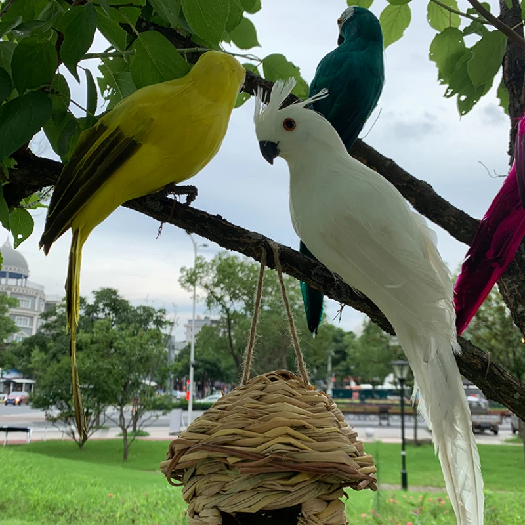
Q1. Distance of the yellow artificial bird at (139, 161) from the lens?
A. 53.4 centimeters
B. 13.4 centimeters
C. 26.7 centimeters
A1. A

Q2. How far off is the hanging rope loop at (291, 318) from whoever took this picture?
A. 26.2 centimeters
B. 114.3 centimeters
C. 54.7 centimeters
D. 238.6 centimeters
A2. C

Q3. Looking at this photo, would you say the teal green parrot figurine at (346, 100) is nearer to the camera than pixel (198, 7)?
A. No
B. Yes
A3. A

